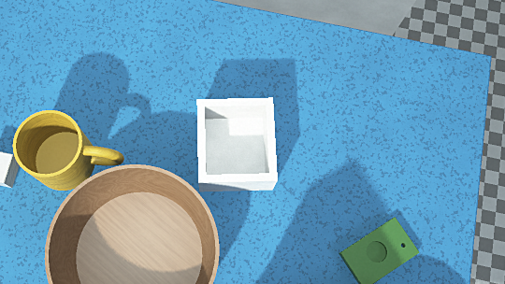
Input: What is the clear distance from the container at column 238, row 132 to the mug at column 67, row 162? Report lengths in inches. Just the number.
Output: 3.0
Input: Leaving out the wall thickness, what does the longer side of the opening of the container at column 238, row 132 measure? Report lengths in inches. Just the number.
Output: 2.8
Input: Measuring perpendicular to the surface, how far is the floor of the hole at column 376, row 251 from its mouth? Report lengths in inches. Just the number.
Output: 0.2
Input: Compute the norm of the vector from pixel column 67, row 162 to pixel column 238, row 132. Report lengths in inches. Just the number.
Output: 7.4
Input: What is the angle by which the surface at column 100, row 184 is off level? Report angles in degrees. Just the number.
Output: 81
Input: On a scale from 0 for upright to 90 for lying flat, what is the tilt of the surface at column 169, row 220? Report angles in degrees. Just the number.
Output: 90
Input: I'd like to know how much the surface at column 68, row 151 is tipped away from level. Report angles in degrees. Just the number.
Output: 0
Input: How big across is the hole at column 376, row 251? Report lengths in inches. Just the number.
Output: 0.8
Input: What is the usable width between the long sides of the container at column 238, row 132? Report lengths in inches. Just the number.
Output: 2.5
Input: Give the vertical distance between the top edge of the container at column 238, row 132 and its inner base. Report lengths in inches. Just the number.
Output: 1.9
